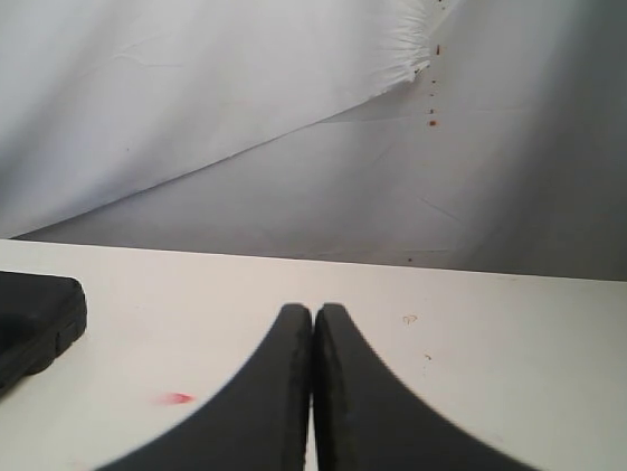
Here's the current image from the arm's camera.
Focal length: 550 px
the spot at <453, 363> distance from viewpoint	52.0 cm
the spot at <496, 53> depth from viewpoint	82.6 cm
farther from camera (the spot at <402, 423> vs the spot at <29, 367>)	the spot at <29, 367>
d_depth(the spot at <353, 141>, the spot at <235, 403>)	82.7 cm
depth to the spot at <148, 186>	96.3 cm
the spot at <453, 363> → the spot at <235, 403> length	47.6 cm
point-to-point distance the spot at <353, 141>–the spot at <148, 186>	36.8 cm
